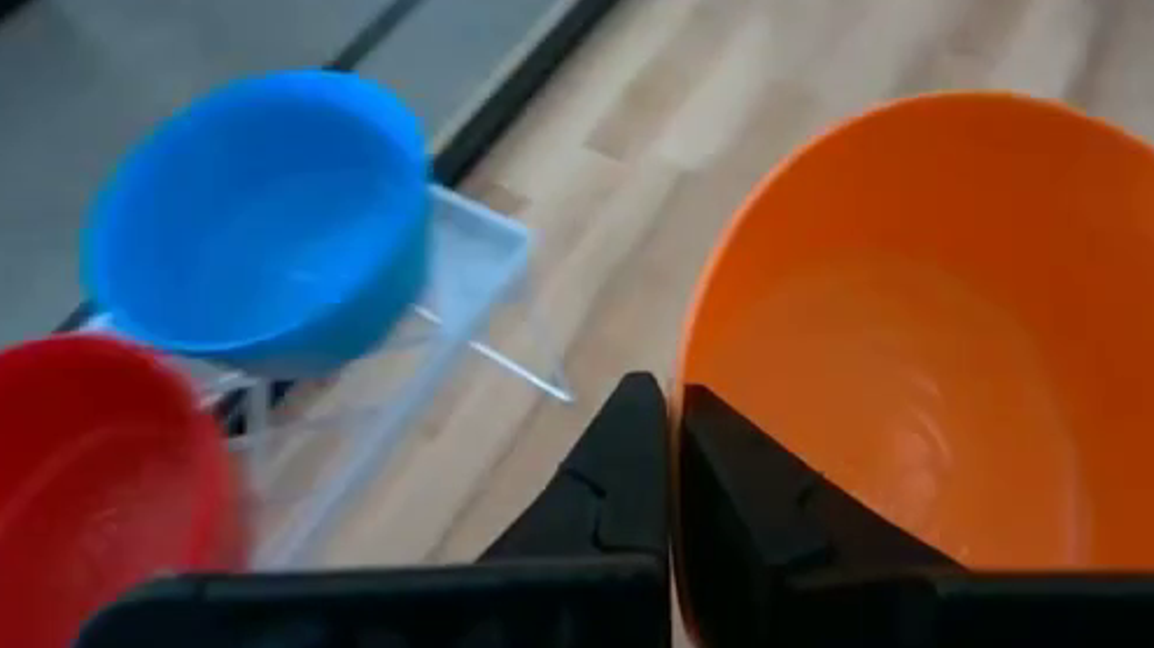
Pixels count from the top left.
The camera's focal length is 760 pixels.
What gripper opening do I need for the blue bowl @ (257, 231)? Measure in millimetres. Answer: 118
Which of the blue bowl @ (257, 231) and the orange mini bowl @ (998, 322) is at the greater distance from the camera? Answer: blue bowl
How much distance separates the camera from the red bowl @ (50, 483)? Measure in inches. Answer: 10.2
